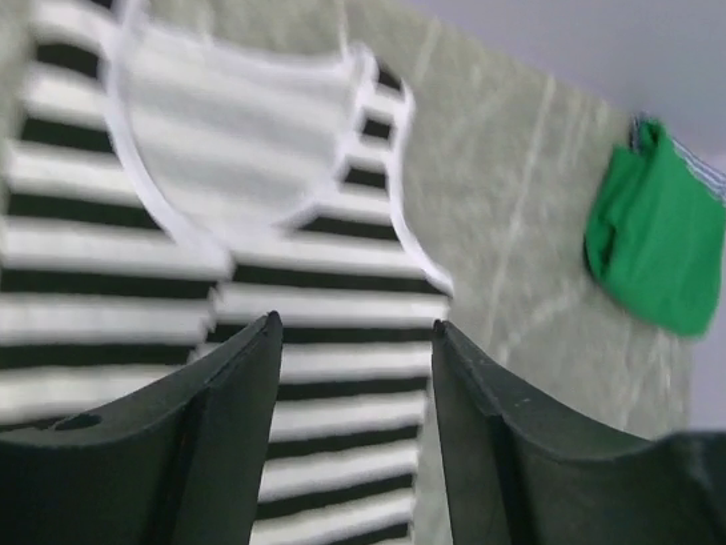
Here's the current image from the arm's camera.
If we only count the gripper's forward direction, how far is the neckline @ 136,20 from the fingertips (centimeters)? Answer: 21.3cm
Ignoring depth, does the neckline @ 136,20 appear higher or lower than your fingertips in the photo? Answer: Higher
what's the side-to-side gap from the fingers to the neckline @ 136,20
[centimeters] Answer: Left: 13.4cm
